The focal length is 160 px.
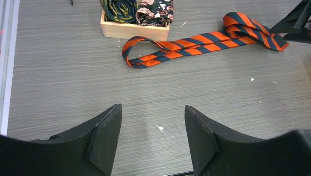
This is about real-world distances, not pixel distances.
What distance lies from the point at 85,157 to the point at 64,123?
32.0 cm

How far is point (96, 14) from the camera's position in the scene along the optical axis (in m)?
0.420

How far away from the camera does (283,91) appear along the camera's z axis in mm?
423

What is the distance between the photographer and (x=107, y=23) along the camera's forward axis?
35.7 cm

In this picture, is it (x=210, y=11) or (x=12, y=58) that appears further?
(x=210, y=11)

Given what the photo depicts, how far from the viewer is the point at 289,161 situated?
1.49 inches

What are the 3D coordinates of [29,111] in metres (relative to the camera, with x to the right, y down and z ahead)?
(-0.274, 0.049, 0.341)

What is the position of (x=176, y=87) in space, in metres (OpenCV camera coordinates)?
(0.053, -0.004, 0.392)

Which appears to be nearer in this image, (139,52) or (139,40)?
(139,40)

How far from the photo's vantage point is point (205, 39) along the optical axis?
0.425m

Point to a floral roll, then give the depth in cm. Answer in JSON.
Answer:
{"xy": [155, 11], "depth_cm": 34.8}

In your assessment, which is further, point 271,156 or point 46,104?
point 46,104

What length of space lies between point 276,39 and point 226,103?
25.2 centimetres

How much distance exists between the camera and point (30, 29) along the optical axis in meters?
0.390

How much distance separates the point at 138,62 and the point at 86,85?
0.134m

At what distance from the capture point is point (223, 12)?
469mm

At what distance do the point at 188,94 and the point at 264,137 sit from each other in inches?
8.40

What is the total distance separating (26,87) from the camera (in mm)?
353
